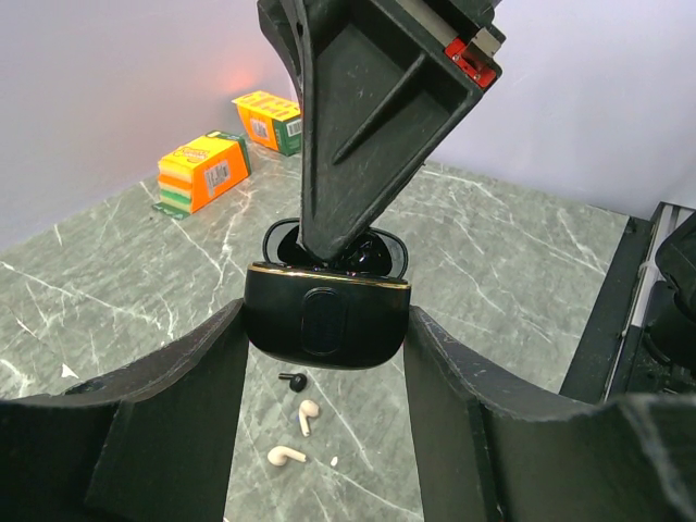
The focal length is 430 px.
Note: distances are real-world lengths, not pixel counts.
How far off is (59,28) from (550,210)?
722mm

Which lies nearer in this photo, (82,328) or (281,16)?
(281,16)

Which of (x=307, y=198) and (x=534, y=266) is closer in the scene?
(x=307, y=198)

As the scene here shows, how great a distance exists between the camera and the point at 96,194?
0.687 m

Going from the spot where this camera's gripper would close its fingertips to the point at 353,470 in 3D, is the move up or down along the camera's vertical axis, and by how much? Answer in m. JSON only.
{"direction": "down", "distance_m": 0.153}

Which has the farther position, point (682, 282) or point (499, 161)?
point (499, 161)

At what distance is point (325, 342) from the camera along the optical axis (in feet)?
0.426

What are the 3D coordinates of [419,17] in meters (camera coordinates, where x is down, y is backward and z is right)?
(-0.084, -0.144, 0.025)

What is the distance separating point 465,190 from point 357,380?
381 mm

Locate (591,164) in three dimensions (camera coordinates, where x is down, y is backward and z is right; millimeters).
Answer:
(-149, -633, 367)

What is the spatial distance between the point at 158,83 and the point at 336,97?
2.198ft

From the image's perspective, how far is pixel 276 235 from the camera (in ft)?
0.512

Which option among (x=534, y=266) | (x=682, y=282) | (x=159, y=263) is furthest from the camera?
(x=159, y=263)

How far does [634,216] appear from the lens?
1.981 feet

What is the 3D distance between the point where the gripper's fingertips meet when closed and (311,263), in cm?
2.0

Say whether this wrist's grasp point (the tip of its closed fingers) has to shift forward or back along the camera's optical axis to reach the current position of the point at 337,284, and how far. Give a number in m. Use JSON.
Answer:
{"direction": "back", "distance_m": 0.021}

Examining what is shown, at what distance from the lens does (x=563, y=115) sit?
0.618 metres

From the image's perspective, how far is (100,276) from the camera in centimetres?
54.8

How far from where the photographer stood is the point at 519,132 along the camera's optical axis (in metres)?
0.670

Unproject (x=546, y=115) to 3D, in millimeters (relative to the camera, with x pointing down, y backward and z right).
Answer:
(-221, -632, 299)

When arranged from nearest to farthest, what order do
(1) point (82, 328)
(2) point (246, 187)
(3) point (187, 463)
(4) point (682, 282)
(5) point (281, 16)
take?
(3) point (187, 463) → (5) point (281, 16) → (4) point (682, 282) → (1) point (82, 328) → (2) point (246, 187)

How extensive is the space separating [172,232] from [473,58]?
0.558 meters

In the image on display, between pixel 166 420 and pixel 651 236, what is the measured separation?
66.3 cm

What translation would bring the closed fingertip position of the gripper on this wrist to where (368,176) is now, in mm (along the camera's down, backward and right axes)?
(-48, -2, 13)

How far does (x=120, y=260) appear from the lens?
0.572m

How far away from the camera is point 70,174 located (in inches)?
25.32

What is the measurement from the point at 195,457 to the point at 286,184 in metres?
0.638
